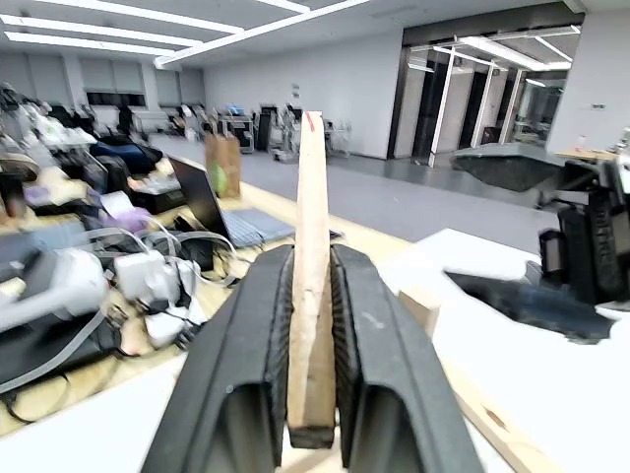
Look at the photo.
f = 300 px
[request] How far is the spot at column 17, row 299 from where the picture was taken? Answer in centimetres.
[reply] about 45.0 cm
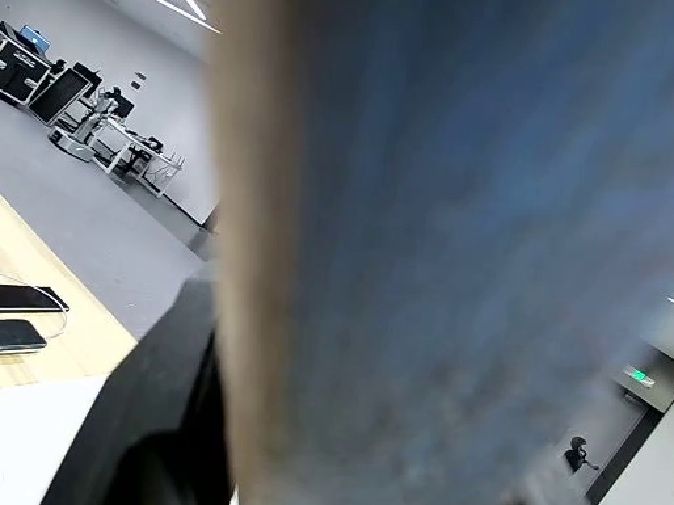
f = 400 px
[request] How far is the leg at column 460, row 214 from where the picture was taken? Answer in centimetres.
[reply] about 3.6 cm
